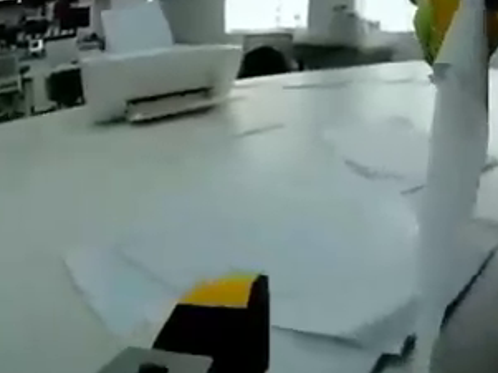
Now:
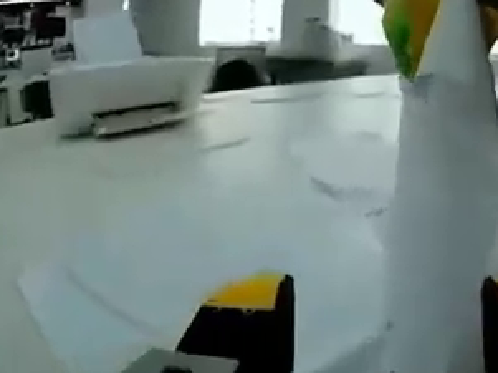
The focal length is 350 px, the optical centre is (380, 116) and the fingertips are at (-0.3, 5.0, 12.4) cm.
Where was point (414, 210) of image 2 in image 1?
[442, 193]
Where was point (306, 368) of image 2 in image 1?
[344, 326]
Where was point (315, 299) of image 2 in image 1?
[349, 270]
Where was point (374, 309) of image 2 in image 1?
[409, 277]
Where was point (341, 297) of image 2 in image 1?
[376, 268]
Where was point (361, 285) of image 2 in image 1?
[396, 257]
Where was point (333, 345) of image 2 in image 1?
[370, 307]
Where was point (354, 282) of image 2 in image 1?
[389, 255]
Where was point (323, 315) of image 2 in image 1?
[359, 284]
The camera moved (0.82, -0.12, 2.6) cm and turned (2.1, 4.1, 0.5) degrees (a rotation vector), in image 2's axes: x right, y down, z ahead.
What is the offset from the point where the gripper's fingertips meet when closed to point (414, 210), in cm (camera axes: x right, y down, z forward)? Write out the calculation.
Same point in image 1: (442, 193)
Lens distortion: small
Corrected for the turn = (442, 193) rotated by (-2.1, -4.1, -0.5) degrees = (418, 205)
Parallax in y = 205 - 210 = -5 px, too small to triangulate
Estimated depth ~ 12.7 cm
Right of the camera = (x - centre x) * depth / focal length = (414 - 380) * 12.7 / 350 = 1.2 cm
Down from the camera = (y - centre y) * depth / focal length = (210 - 116) * 12.7 / 350 = 3.4 cm
From the fingertips = (right, down, depth) - fingertips = (1.2, 3.4, 12.7) - (-0.3, 5.0, 12.4) = (1.5, -1.6, 0.3) cm
If I closed now, would that point be between the fingertips? maybe
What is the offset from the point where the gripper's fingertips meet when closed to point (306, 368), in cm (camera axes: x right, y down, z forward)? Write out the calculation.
Same point in image 1: (344, 326)
Lens distortion: too large to triangulate
Estimated depth ~ 15.9 cm
Right of the camera ~ -4.3 cm
Down from the camera ~ 14.5 cm
From the fingertips = (right, down, depth) - fingertips = (-4.3, 14.5, 15.9) - (-0.3, 5.0, 12.4) = (-4.0, 9.5, 3.5) cm
If I closed now, would that point be between the fingertips? no
